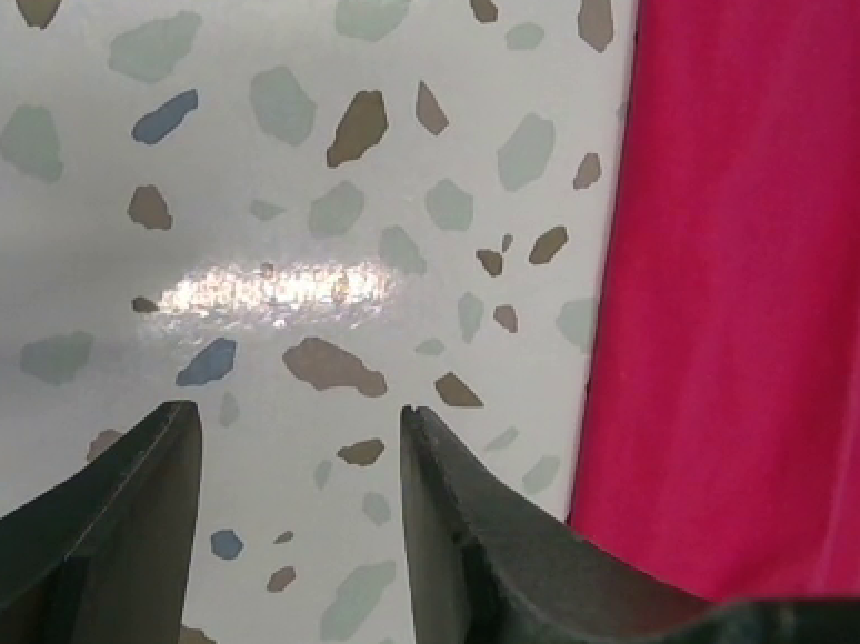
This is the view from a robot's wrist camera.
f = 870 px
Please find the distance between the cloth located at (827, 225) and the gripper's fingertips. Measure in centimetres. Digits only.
21.3
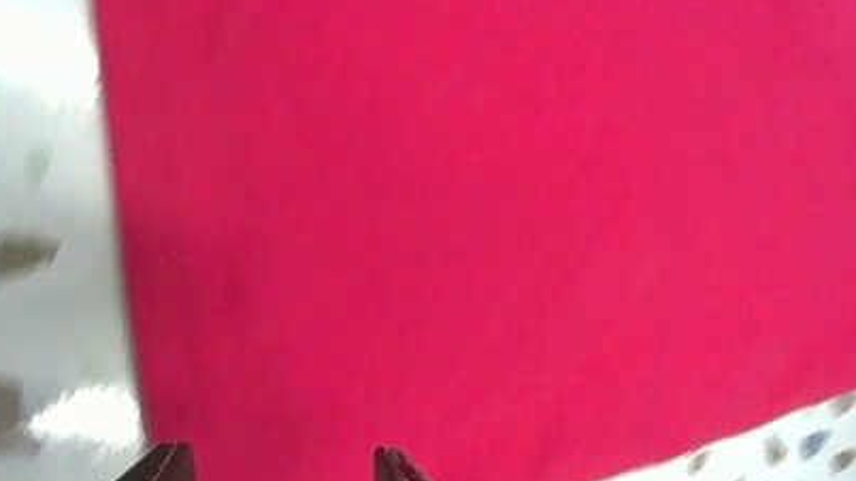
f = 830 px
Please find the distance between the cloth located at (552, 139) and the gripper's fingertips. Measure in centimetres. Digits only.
14.4
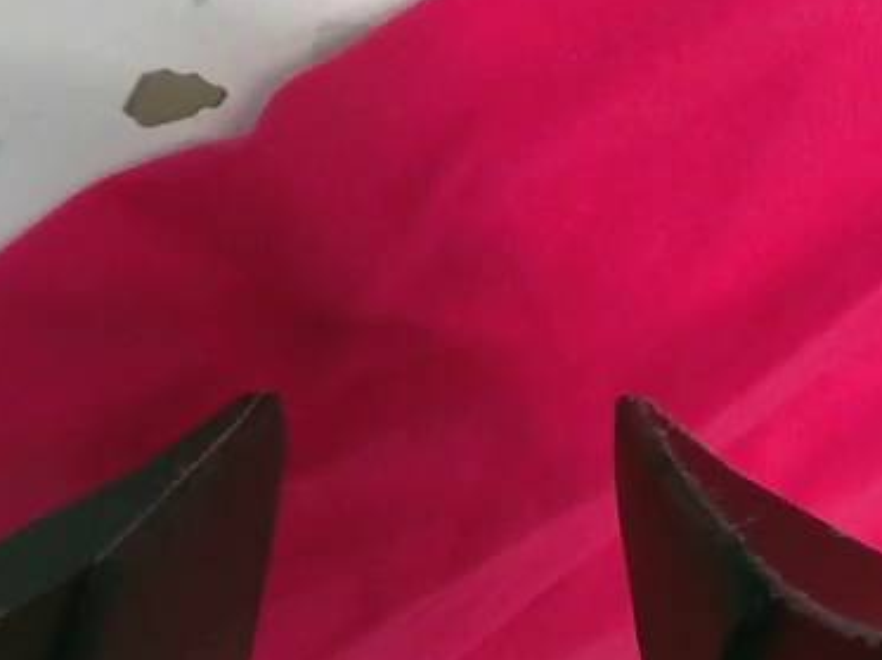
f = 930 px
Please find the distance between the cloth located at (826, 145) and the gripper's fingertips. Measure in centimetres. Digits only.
10.2
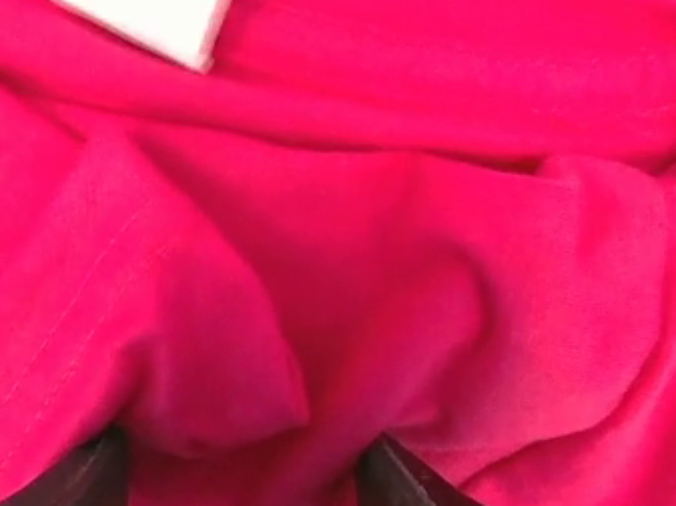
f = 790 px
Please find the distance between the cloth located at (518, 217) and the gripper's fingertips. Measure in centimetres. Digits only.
6.4
